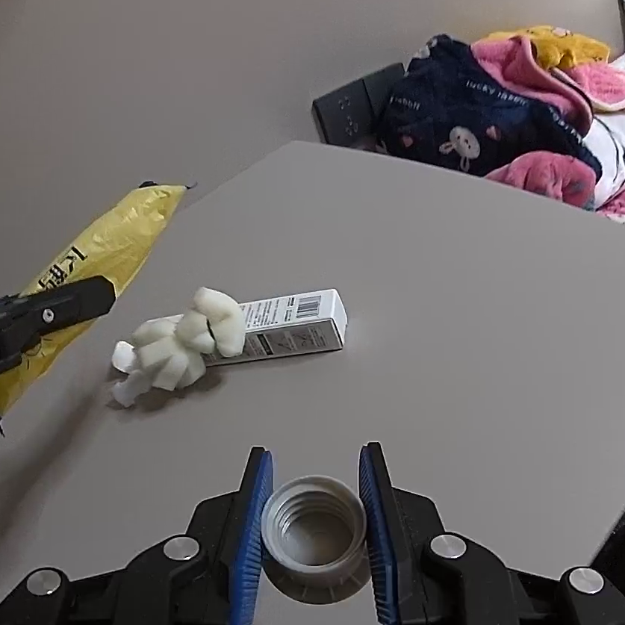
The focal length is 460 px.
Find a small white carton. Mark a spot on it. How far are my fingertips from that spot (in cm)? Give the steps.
Where the fingertips would meet: pixel (320, 473), depth ≈ 12.9 cm
Small white carton: pixel (296, 322), depth ≈ 26.5 cm
Ahead = object depth − fingertip depth = 26.5 − 12.9 = 13.6 cm
Right of the fingertips ≈ -1.3 cm
Down from the fingertips ≈ -5.0 cm
Distance = √(ahead² + right² + down²) = √(13.6² + (-1.3)² + (-5.0)²) = 14.5 cm
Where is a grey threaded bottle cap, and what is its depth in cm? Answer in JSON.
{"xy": [314, 539], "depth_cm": 9.9}
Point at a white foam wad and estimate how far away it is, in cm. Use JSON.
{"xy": [180, 345], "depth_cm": 26.3}
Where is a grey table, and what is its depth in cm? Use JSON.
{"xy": [464, 330], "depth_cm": 25.7}
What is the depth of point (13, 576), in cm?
22.6
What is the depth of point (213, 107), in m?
0.453
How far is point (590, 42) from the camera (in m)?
0.582
